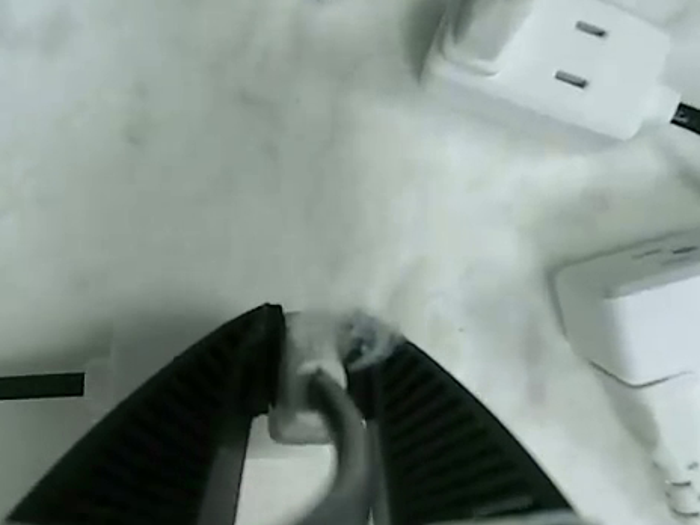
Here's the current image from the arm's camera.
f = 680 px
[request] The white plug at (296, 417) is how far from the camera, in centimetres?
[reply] 12.2 centimetres
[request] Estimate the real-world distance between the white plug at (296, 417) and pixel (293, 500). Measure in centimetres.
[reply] 4.1 centimetres
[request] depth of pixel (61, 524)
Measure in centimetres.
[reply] 8.2 centimetres
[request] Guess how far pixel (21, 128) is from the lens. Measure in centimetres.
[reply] 15.9 centimetres
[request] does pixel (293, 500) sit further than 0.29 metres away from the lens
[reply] no
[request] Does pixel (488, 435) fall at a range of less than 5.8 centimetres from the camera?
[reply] no
